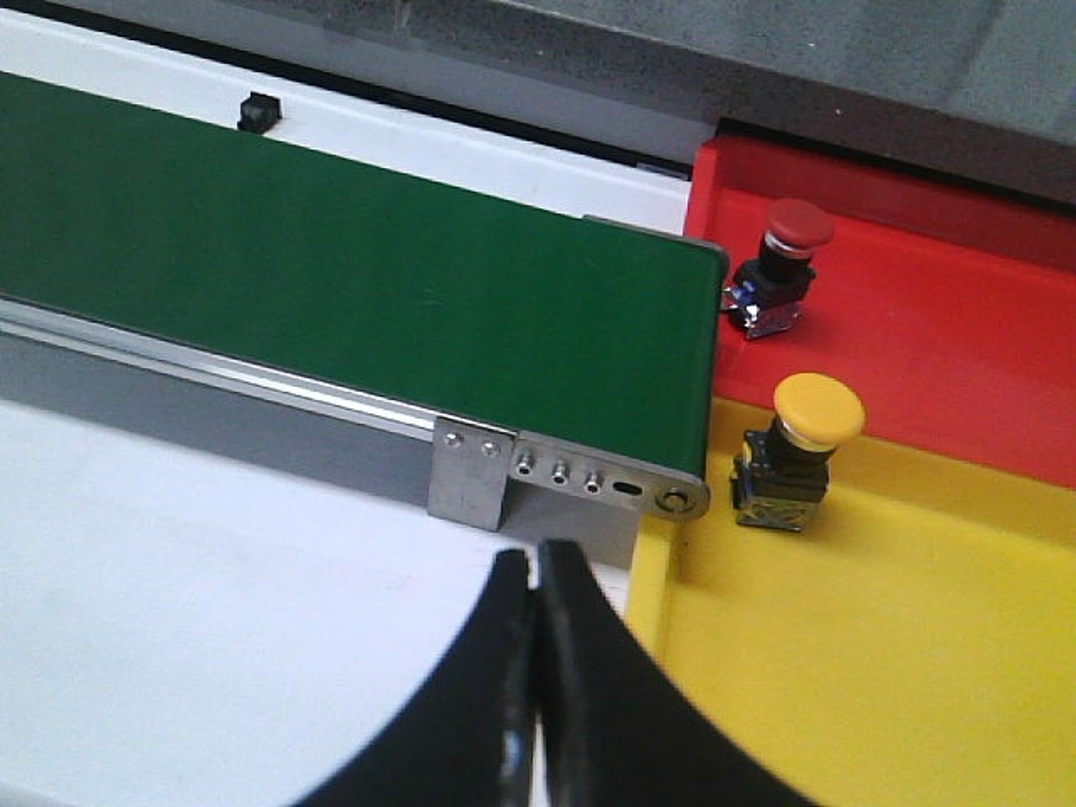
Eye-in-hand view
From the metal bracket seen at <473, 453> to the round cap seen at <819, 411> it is 146 millimeters.
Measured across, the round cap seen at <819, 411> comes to 37 millimeters.
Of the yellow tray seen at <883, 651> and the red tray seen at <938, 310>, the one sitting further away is the red tray.
